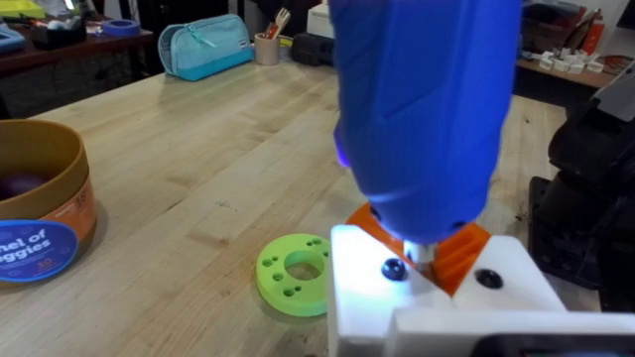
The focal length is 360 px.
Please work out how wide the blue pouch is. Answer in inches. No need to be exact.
4 inches

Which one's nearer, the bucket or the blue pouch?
the bucket

